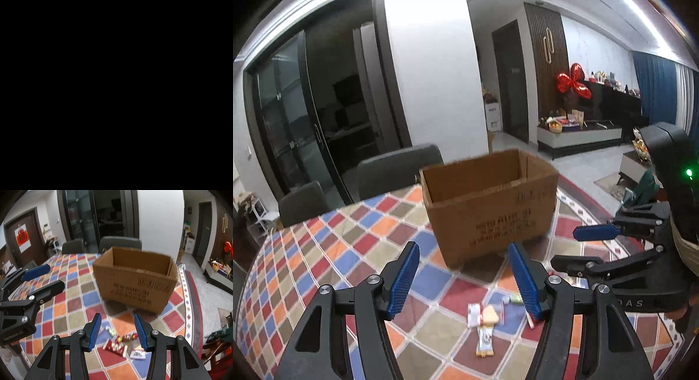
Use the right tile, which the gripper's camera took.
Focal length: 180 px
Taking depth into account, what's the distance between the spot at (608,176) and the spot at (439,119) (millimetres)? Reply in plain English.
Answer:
The spot at (439,119) lies at a distance from the spot at (608,176) of about 2059 mm.
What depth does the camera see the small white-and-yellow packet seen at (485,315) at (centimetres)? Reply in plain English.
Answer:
Seen from the camera, the small white-and-yellow packet seen at (485,315) lies at a depth of 23.7 cm.
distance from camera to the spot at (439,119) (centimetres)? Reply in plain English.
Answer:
From where the picture was taken, the spot at (439,119) is about 121.3 cm away.
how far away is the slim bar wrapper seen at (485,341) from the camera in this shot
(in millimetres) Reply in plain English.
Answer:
The slim bar wrapper seen at (485,341) sits 201 mm from the camera.
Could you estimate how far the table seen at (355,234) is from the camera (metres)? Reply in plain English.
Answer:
In this image, the depth of the table seen at (355,234) is roughly 0.450 m.
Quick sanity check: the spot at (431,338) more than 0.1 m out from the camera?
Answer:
yes
